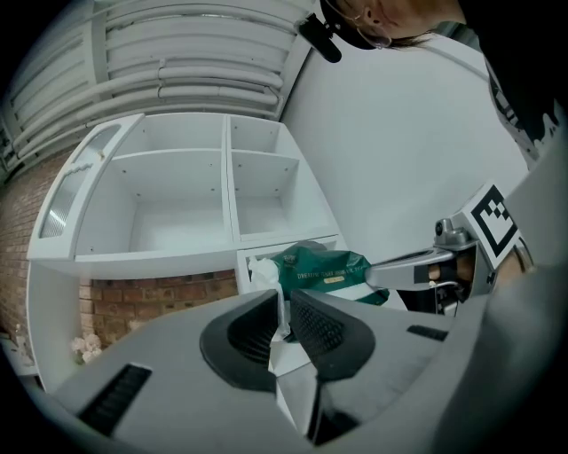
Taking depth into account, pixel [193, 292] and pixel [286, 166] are 60.1 cm apart.
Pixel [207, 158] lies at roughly 37.0 cm from the camera.
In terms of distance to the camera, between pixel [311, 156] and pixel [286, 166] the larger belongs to pixel [311, 156].
